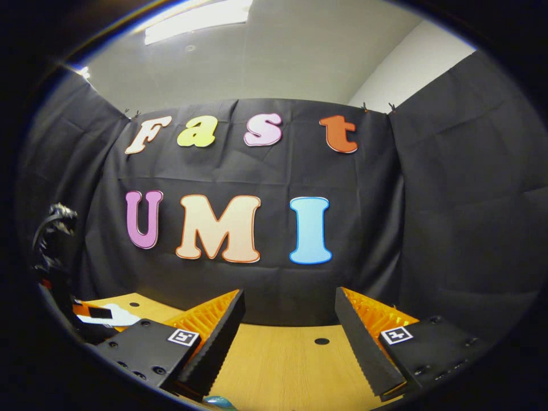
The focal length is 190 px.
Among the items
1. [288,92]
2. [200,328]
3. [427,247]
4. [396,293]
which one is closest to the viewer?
[200,328]

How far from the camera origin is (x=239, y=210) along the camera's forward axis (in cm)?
74.6

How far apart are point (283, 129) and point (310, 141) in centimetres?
16.7

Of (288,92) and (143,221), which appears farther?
(288,92)

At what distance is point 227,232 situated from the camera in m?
0.719

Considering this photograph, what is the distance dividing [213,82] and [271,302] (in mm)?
2724

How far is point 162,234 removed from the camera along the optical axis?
71.5 cm

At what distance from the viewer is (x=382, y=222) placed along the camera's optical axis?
2.509ft

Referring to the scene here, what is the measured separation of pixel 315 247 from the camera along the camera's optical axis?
2.321 ft

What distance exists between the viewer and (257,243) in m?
0.712

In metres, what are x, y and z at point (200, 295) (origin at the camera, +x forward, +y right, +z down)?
(0.653, -0.332, 0.434)

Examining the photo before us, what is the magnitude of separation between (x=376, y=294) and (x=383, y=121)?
3.868 ft

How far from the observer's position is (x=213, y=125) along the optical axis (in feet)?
2.951

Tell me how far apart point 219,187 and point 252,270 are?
42.5cm

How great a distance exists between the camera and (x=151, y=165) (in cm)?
81.4

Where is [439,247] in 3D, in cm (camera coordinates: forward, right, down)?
(50.0, 67.8, 19.5)

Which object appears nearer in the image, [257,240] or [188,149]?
[257,240]

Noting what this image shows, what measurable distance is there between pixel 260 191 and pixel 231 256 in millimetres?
330

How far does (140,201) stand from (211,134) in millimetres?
549

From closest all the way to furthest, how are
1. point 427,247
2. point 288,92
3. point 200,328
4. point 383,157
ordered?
point 200,328 → point 427,247 → point 383,157 → point 288,92

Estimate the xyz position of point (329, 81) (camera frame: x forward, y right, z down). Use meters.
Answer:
(1.760, 0.656, -1.846)

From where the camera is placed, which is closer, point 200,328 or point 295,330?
point 200,328

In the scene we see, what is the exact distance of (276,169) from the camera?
81.4 cm
